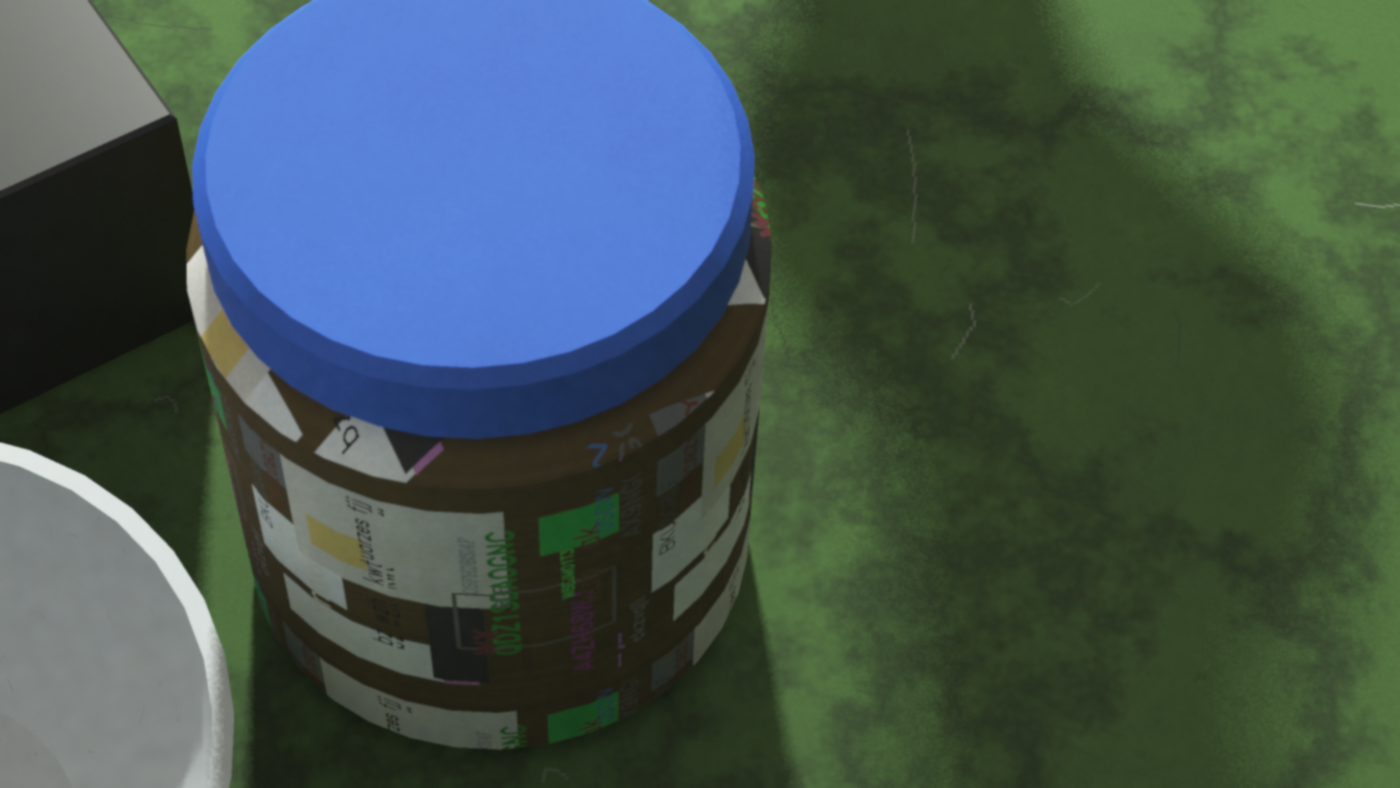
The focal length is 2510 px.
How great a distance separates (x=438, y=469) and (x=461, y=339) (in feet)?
0.066

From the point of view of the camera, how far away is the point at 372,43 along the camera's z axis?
346 mm

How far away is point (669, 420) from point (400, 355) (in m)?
0.039

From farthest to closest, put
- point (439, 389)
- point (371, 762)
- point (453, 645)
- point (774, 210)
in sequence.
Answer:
point (774, 210) → point (371, 762) → point (453, 645) → point (439, 389)

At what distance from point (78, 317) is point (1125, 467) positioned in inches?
7.06

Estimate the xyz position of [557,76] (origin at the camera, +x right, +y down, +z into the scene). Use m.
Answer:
(-0.019, -0.043, 0.343)

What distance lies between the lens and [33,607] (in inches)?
15.31

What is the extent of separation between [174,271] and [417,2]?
0.324ft

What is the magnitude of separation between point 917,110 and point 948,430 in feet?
0.240

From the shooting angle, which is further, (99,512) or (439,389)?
(99,512)

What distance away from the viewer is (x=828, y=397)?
43.6 cm

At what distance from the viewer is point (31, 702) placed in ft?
1.281

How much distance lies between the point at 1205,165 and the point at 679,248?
0.571ft

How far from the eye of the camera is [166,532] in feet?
1.368

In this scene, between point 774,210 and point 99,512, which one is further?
point 774,210

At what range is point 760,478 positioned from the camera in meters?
0.426

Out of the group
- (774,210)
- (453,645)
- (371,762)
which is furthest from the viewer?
(774,210)

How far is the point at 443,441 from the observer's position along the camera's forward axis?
0.327 m

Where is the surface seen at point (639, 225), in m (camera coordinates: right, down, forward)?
(-0.008, -0.022, 0.329)

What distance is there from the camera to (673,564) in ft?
1.197

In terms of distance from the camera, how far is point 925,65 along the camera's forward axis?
1.580ft

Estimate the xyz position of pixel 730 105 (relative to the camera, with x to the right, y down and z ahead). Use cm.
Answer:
(0.4, -3.9, 34.1)
